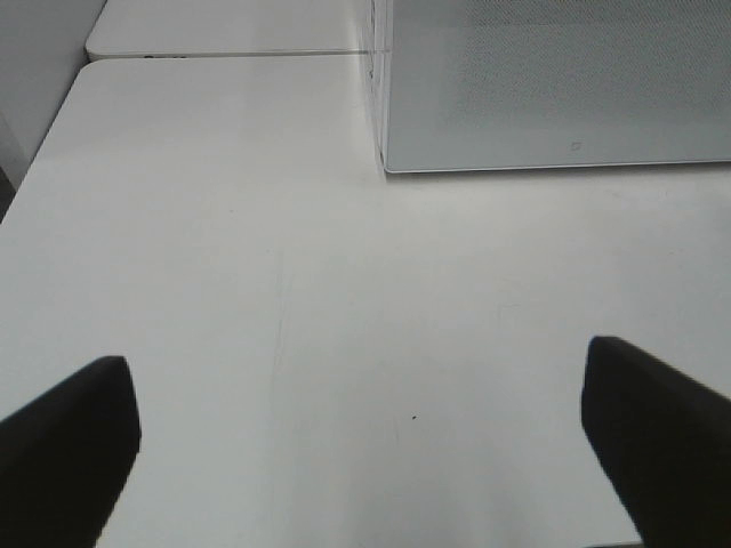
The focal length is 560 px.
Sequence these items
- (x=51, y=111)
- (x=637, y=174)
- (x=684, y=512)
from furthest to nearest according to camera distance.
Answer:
(x=51, y=111) > (x=637, y=174) > (x=684, y=512)

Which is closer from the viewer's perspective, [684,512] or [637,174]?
[684,512]

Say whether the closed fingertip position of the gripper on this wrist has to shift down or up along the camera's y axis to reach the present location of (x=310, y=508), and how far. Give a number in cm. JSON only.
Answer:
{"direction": "down", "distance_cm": 12.9}

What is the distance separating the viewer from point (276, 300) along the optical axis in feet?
1.48

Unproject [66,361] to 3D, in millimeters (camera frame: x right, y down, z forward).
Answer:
(-218, 82, 417)

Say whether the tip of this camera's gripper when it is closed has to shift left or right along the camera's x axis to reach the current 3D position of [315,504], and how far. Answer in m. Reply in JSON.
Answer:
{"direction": "left", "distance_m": 0.029}

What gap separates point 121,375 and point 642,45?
1.527ft

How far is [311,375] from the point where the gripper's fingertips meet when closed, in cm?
29.7

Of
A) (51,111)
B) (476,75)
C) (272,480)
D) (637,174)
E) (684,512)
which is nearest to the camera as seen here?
(684,512)

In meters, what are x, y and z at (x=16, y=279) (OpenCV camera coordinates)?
(-0.285, 0.025, 0.467)

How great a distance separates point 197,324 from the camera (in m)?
0.44

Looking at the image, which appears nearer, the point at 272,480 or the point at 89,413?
the point at 89,413

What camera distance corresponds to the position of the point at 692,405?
8.9 centimetres

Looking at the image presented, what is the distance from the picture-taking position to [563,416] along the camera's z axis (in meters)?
0.39

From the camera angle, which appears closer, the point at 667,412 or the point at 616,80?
the point at 667,412

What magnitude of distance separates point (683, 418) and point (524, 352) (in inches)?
13.50

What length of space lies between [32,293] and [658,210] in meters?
0.54

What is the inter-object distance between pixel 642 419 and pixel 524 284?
0.37m

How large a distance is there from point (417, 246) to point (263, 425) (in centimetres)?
19.7

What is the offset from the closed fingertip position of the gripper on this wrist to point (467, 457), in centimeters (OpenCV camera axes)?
(6.8, 10.4, 25.0)

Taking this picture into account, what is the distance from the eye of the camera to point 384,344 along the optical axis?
42.6 centimetres

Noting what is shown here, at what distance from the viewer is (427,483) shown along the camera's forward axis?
360 millimetres

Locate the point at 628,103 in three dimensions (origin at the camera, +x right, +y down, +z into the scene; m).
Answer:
(0.228, -0.125, 0.488)

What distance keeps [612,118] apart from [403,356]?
0.28 m

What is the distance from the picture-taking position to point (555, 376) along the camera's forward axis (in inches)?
16.06

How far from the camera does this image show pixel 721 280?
46.3 centimetres

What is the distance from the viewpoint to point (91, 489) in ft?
0.34
